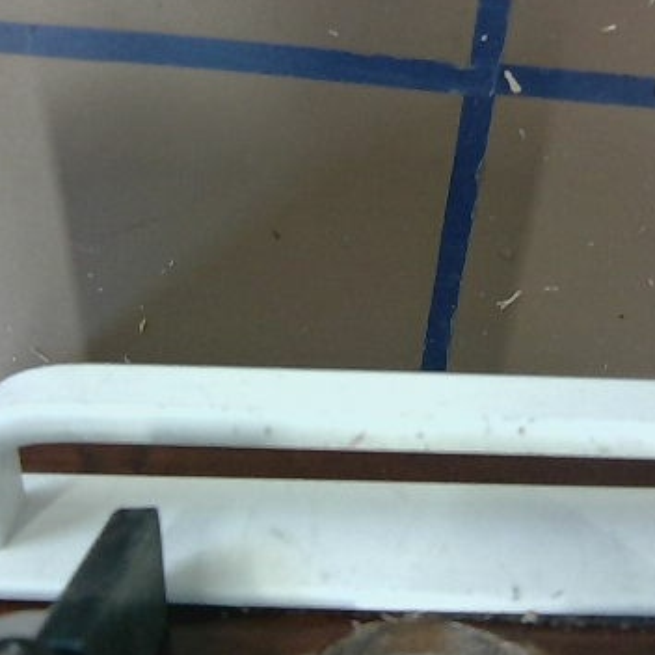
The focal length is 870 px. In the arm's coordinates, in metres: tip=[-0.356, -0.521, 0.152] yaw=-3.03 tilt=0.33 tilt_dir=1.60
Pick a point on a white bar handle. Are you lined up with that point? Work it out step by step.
White bar handle: pixel (434, 419)
Going straight down, the gripper lands at: (410, 187)
Error right in the image ≈ 0.002 m
Error up in the image ≈ 0.025 m (measured parallel to the ground, though from here the point appears below the landing spot)
Image right, in the arm's axes = (cos(yaw), sin(yaw)) = (cos(-3.03), sin(-3.03)) = (-0.994, -0.111)
Image up, in the arm's axes = (-sin(yaw), cos(yaw)) = (0.111, -0.994)
Move = error right · image right + error up · image up = 0.002 · (-0.994, -0.111) + 0.025 · (0.111, -0.994) = (0.001, -0.025) m
Goal = tip + move = (-0.356, -0.521) + (0.001, -0.025) = (-0.355, -0.546) m
Distance to move = √(0.001² + (-0.025)²) = 0.025 m
Lined up (within 0.02 m)? 0.025 ≥ 0.02, so no
